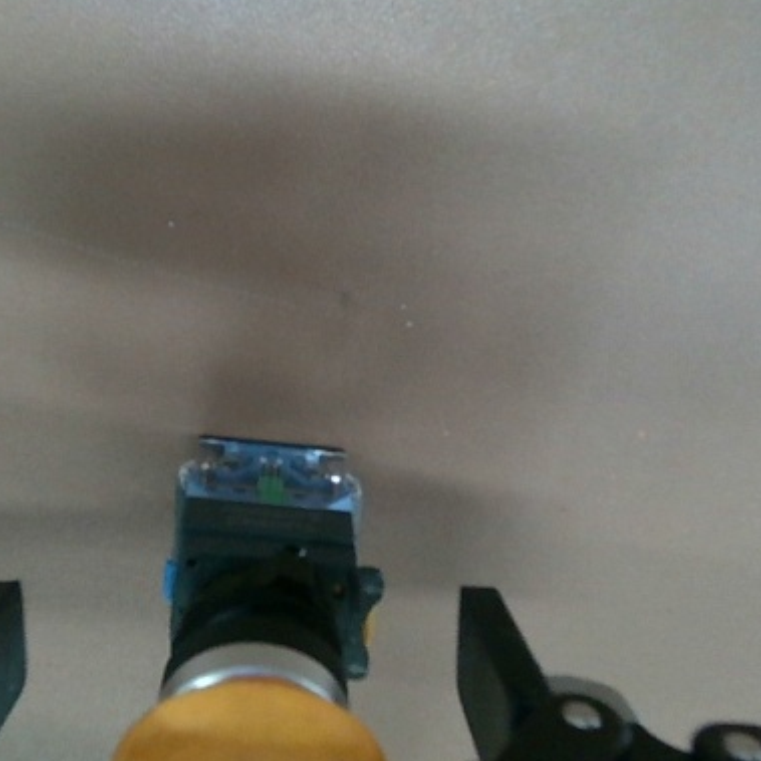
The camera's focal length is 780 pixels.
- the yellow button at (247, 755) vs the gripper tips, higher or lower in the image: lower
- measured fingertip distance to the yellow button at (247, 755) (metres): 0.068
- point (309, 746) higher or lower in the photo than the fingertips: lower
